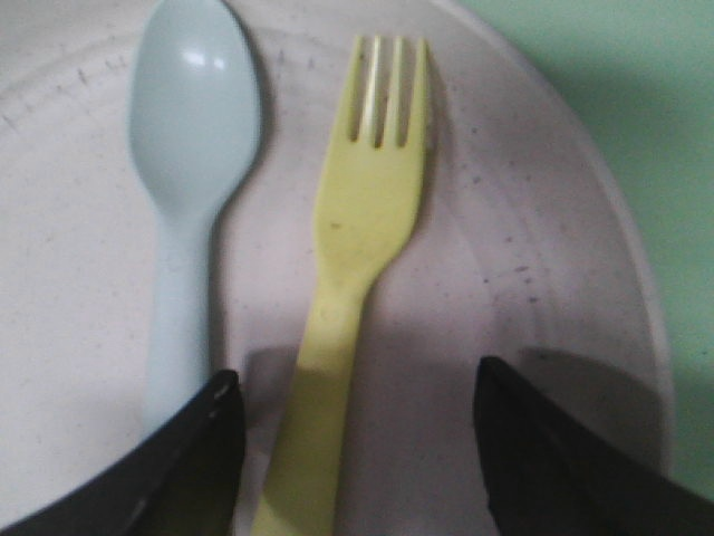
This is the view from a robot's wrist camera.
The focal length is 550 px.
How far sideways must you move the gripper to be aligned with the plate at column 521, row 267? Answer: Right 3.7 centimetres
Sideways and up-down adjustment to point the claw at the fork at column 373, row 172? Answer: Right 0.1 centimetres / up 4.4 centimetres
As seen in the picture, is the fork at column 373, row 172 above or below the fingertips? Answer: Above
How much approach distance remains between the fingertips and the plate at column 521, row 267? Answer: Around 2.4 centimetres
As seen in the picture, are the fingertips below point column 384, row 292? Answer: Yes
